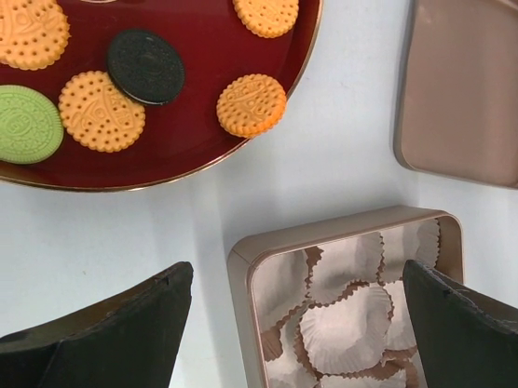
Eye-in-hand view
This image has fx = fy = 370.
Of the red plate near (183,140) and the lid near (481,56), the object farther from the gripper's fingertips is the lid.
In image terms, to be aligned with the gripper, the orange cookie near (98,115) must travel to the right.
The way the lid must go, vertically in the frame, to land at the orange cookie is down.
